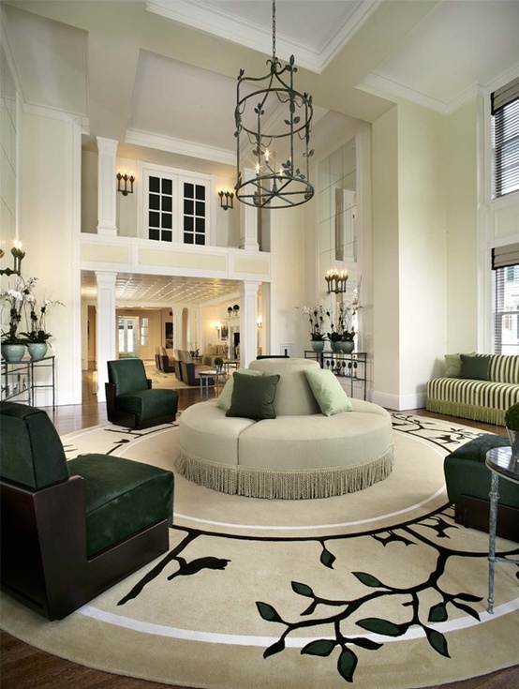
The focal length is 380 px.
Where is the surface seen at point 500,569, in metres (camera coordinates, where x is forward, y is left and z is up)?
(1.89, -1.21, -1.13)

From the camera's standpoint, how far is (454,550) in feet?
6.67

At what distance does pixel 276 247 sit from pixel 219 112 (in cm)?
294

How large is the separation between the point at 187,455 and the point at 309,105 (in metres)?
3.23

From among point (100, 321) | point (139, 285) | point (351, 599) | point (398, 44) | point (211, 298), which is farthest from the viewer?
point (211, 298)

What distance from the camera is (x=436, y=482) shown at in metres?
3.00

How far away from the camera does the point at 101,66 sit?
516 cm

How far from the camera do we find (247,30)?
4758 millimetres

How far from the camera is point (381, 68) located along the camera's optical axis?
566 centimetres

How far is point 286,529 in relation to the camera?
2293 mm

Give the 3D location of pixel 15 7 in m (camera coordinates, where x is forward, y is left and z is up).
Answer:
(4.49, 2.91, 4.00)

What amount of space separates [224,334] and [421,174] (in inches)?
396

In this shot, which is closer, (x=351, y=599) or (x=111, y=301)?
(x=351, y=599)

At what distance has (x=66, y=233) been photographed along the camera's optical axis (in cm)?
676

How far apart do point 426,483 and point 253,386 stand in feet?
5.24

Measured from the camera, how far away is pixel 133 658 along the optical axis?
1351mm

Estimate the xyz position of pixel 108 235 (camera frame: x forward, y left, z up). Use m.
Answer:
(7.14, 2.86, 2.06)

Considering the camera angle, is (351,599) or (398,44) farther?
(398,44)

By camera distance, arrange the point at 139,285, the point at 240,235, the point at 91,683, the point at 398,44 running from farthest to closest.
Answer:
1. the point at 139,285
2. the point at 240,235
3. the point at 398,44
4. the point at 91,683

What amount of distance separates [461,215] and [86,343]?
38.2ft

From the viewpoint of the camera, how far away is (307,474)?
2.72m

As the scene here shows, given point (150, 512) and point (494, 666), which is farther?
point (150, 512)

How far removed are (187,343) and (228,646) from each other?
15039 millimetres
